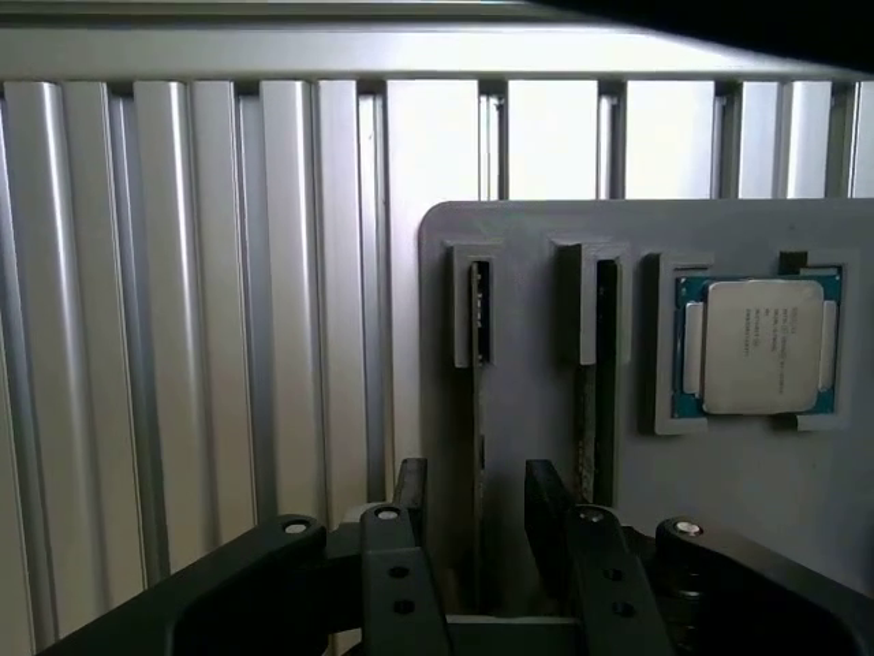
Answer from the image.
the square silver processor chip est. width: 3.9 centimeters
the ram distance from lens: 16.0 centimeters
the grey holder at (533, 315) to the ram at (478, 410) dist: 3.9 centimeters
